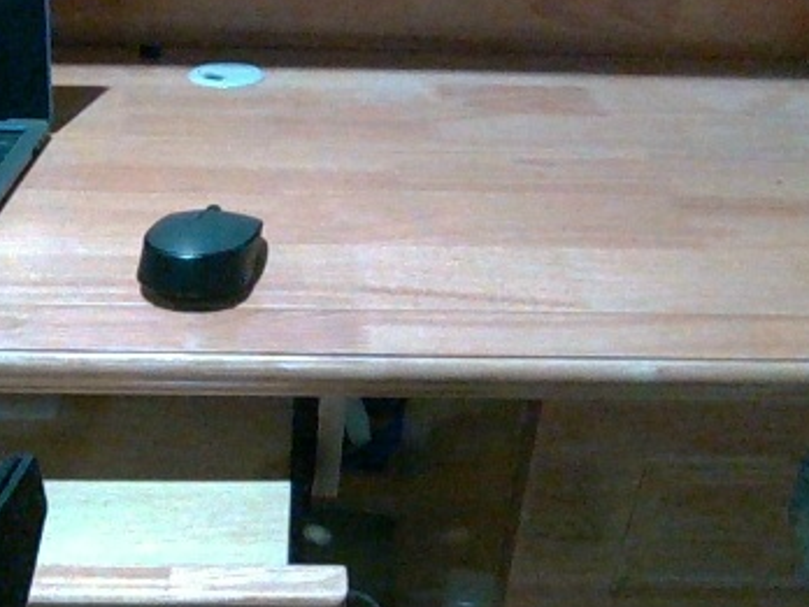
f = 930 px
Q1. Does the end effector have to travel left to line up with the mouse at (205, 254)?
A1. yes

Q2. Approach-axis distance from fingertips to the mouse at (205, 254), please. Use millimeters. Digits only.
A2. 320

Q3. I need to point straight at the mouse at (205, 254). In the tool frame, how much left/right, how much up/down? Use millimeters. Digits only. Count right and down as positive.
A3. -65, 147

